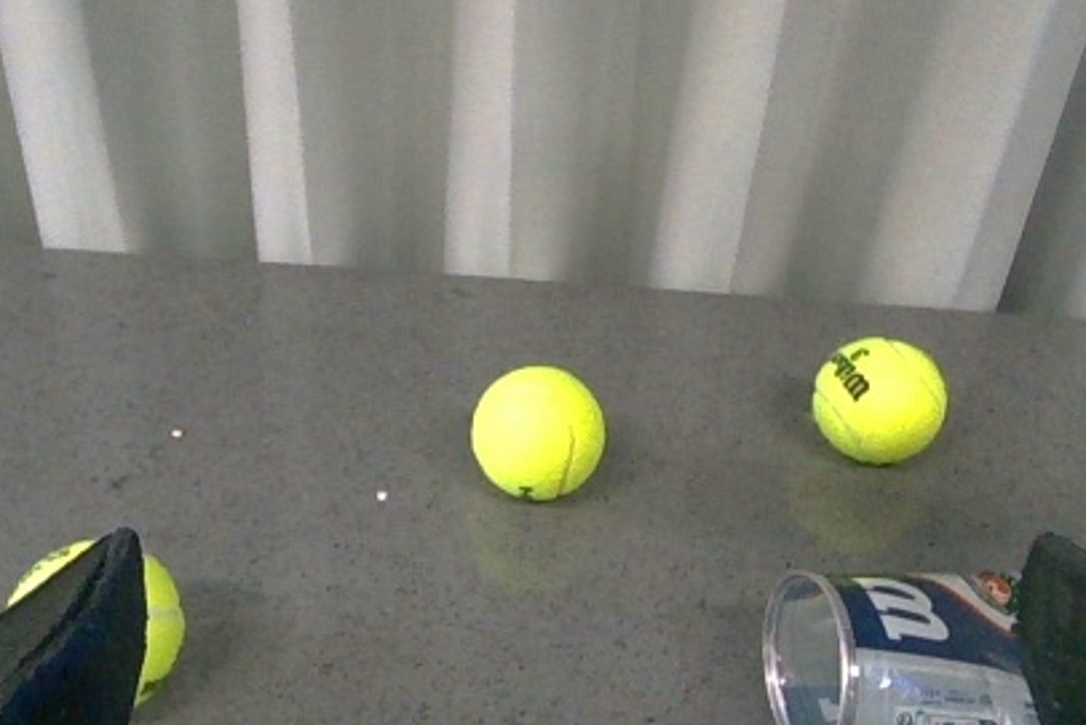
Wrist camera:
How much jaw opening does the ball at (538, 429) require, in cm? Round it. 7 cm
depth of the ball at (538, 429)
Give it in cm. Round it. 52 cm
